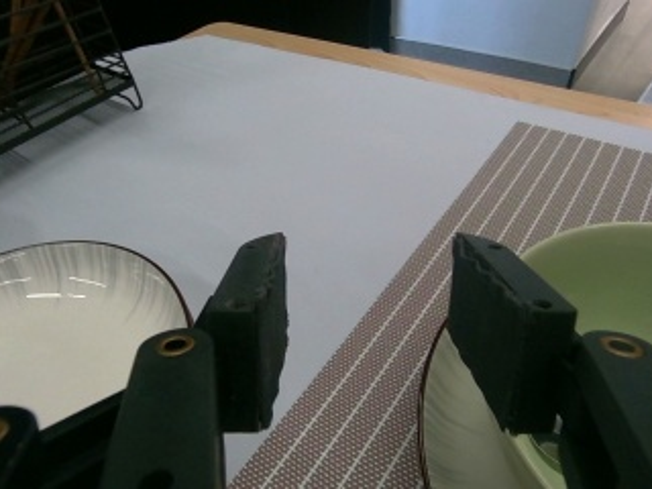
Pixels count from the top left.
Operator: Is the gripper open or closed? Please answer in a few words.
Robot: It is open.
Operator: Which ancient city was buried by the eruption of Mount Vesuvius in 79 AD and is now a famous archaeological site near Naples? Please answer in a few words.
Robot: Pompeii
Operator: Distance of the plate at x=441, y=406 from the lens? A rough figure will do.
Robot: about 6 in
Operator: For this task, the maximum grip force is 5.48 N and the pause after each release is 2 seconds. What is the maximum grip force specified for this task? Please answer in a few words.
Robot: 5.48 N
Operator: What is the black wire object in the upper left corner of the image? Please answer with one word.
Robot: Rack
Operator: distance camera the spot at x=406, y=361
A rough figure will do.
Robot: about 8 in
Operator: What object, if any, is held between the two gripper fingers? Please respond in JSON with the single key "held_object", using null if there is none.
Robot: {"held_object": null}
